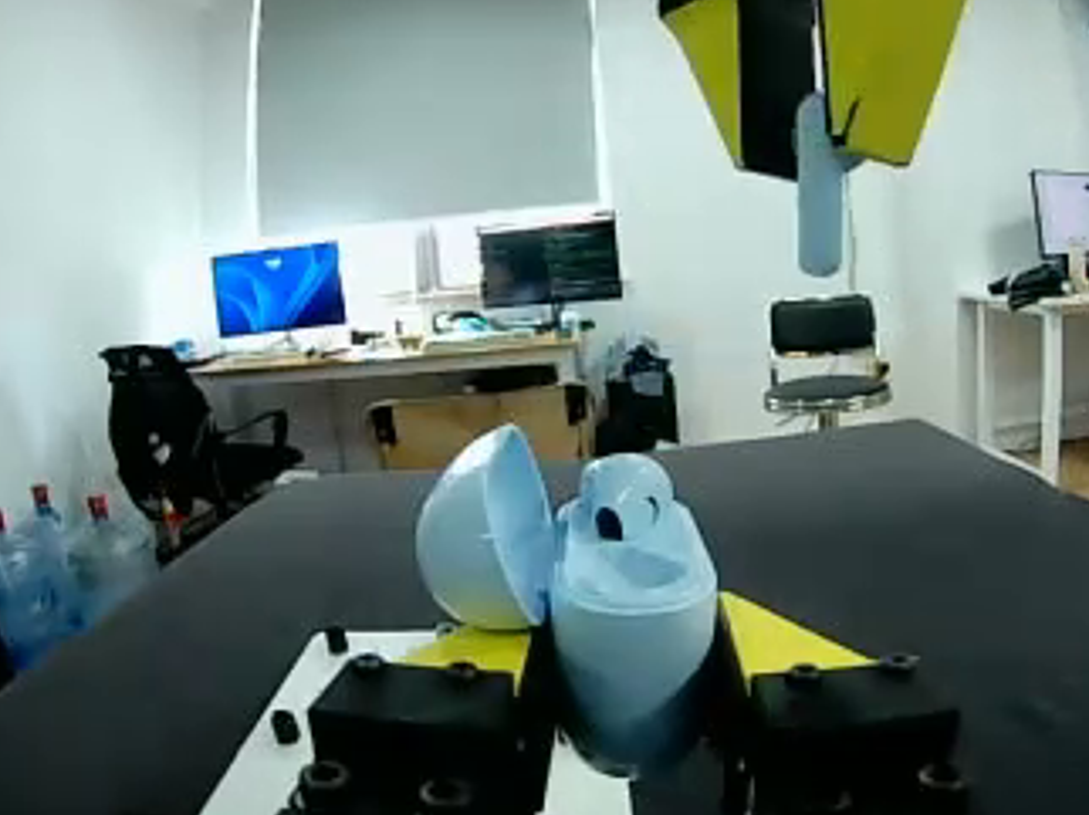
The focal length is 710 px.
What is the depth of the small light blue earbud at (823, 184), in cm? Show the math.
True size ≈ 3.1 cm
Endpoints: (823, 92), (823, 278)
Size in pixels = 278 - 92 = 186 px
Depth = focal length * true size / size in pixels = 710 * 3.1 / 186 = 11.8 cm
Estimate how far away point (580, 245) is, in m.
2.673
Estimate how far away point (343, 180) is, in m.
2.789
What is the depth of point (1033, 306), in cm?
211.4
